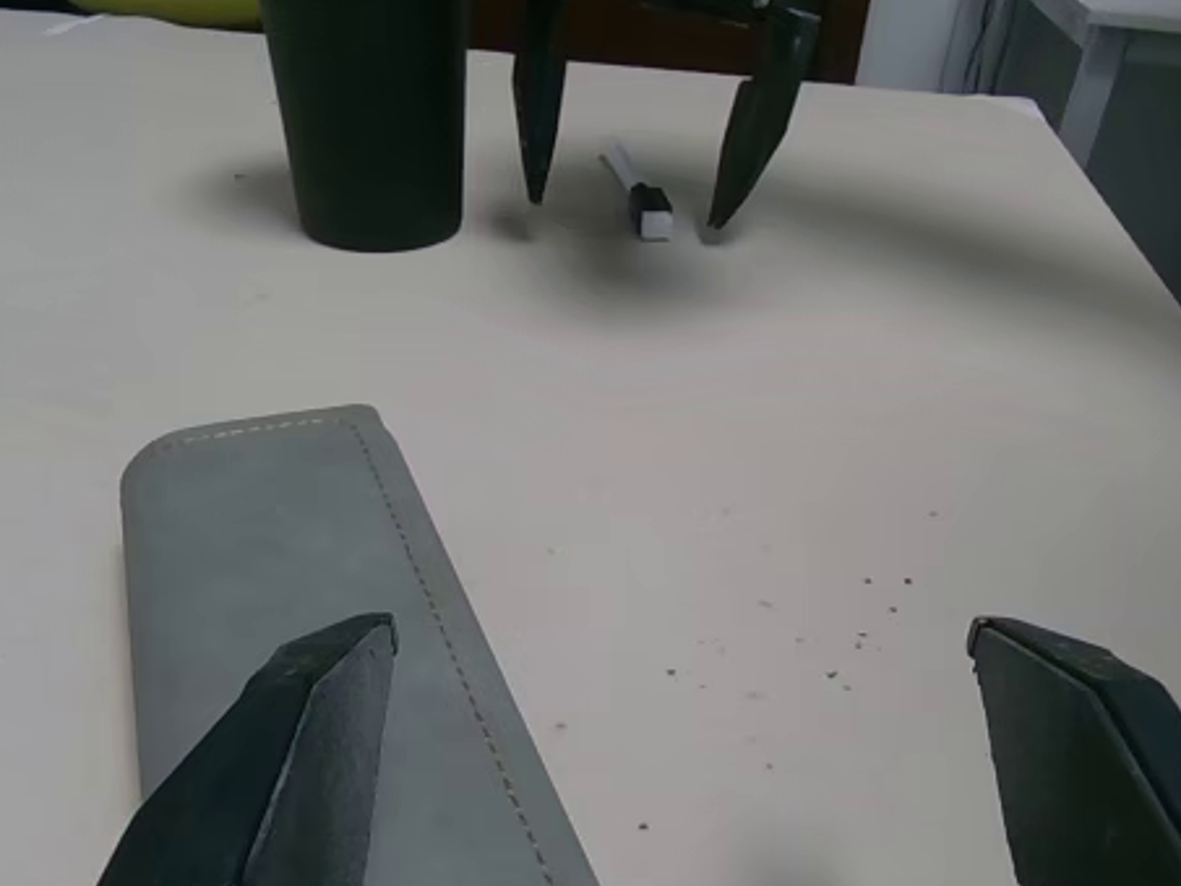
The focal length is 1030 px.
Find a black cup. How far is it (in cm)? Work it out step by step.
Location: (363, 32)
Endpoints: (282, 106), (462, 106)
Size in pixels = 462 − 282 = 180 px
Physical size ≈ 6.1 cm
Distance = focal length × physical size ÷ size in pixels = 1030 × 6.1 ÷ 180 = 34.9 cm
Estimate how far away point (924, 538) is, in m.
0.242
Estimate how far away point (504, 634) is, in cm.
20.8
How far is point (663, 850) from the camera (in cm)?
16.8
